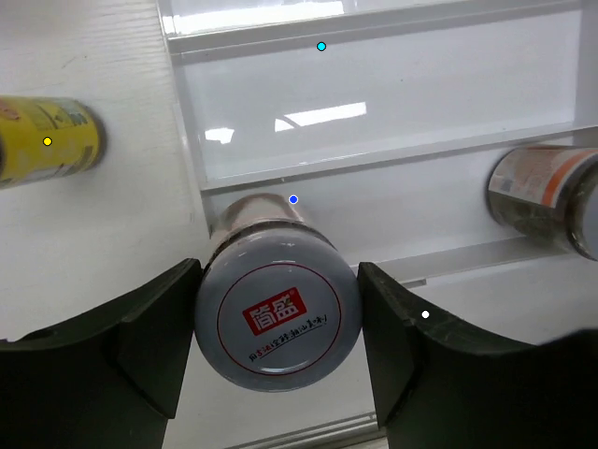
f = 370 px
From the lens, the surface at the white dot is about 0.090 m away.
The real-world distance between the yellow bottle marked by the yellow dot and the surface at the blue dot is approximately 0.143 m.
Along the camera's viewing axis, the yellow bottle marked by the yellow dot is 0.165 m out.
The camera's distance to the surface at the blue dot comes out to 0.251 m.
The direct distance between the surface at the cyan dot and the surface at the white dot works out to 0.191 m.
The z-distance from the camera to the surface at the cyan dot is 0.226 m.
